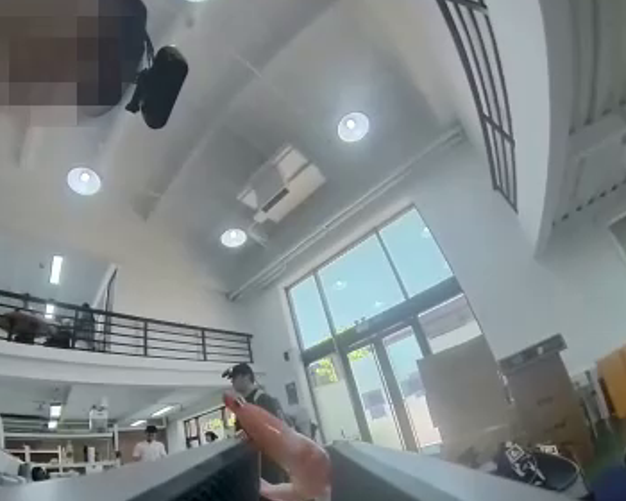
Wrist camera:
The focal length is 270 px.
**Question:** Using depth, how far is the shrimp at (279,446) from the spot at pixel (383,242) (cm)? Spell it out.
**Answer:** five hundred fifty centimetres

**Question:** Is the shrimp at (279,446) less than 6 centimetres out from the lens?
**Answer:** no

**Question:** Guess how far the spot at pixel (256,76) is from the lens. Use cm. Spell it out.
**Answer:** four hundred three centimetres

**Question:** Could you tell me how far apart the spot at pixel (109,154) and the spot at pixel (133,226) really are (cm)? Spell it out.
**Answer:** one hundred seventy-one centimetres

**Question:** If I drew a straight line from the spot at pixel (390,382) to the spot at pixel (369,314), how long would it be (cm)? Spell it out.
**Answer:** one hundred thirty-four centimetres

